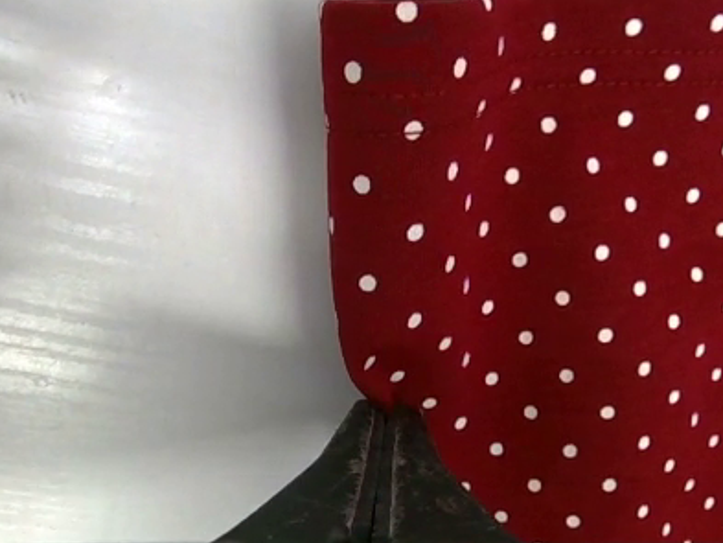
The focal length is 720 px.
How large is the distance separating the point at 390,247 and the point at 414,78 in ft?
0.098

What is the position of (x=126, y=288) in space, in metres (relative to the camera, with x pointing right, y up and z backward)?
(-0.044, -0.003, -0.138)

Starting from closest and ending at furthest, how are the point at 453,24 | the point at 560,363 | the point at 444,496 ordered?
the point at 444,496 → the point at 453,24 → the point at 560,363

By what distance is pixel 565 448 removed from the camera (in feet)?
0.496

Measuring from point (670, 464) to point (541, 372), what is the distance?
4.0 cm

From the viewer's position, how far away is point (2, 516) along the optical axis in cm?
14.5

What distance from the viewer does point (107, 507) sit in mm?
148

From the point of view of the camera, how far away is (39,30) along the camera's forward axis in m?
0.126

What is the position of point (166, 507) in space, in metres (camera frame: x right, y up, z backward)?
(-0.041, -0.050, -0.151)

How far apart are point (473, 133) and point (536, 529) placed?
89 millimetres

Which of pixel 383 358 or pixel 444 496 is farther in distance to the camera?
pixel 383 358

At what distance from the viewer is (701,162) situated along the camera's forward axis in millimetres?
141

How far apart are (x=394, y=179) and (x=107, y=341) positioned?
0.205ft

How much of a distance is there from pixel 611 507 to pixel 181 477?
95mm

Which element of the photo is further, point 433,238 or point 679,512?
point 679,512

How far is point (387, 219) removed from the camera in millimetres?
133

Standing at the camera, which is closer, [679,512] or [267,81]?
[267,81]

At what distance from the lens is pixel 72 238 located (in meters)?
0.135

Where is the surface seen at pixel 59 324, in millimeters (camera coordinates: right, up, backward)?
(-56, -10, -138)

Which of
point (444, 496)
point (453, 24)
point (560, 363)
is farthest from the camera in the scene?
point (560, 363)

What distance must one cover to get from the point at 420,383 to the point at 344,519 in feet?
0.201

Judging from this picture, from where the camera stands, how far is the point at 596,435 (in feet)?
0.492

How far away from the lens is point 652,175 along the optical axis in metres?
0.140
